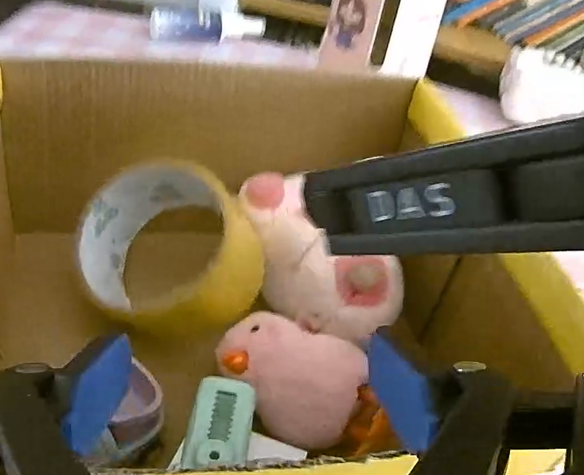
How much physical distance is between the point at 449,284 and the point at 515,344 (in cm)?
6.2

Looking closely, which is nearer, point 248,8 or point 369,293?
point 369,293

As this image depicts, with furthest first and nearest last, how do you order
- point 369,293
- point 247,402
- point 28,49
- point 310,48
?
point 310,48, point 28,49, point 369,293, point 247,402

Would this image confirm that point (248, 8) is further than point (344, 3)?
Yes

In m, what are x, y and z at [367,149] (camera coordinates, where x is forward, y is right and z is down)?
(0.345, 0.045, -0.051)

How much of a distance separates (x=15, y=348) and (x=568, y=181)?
0.884 ft

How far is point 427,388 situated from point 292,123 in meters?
0.239

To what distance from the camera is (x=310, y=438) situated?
0.249 meters

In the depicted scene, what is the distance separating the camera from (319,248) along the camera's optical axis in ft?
0.949

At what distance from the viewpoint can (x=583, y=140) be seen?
0.104 metres

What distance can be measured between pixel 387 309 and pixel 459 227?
6.35 inches

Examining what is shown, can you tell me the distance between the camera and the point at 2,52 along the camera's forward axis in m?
0.500

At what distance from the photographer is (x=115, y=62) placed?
28.1 centimetres

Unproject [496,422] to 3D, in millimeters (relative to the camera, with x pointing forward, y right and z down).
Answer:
(84, 31, 28)

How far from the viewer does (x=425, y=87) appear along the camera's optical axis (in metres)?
0.324

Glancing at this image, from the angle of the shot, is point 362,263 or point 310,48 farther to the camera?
point 310,48

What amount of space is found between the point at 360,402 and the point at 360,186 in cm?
14.4

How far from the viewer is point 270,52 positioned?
1.904 ft

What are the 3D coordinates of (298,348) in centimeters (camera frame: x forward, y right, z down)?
(26.2, 0.3, 4.9)

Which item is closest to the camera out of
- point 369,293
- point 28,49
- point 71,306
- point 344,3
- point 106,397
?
point 106,397

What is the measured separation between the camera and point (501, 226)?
0.390 ft

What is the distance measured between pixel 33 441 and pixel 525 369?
0.214 metres

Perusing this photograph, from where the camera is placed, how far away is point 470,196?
4.78 inches
